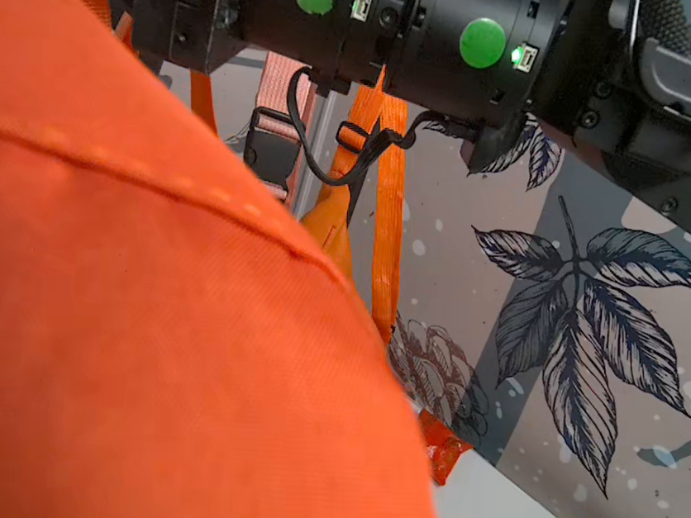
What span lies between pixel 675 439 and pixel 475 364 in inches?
10.45

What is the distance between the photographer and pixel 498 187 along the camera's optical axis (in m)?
0.762

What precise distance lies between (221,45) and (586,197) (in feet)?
1.994

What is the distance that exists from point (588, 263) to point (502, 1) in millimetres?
589

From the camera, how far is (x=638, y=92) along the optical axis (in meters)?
0.180

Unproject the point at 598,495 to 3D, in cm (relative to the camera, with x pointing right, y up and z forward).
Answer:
(34.2, -30.1, 76.4)

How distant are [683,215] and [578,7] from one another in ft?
0.267

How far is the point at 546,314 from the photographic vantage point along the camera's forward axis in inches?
29.75

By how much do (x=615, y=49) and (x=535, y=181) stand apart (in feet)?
1.849

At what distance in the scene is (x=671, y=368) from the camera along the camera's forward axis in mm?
674

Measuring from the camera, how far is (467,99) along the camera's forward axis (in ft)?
0.647

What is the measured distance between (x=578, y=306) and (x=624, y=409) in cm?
13.4

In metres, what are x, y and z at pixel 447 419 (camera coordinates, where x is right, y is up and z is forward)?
(0.163, -0.242, 0.903)

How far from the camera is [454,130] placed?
0.217m

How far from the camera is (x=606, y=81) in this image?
186 mm

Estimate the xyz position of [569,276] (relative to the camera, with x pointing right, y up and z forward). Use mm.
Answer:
(288, -21, 727)

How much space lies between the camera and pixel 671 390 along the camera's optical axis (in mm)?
679

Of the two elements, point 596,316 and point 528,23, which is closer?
point 528,23

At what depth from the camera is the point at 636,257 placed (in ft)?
2.205
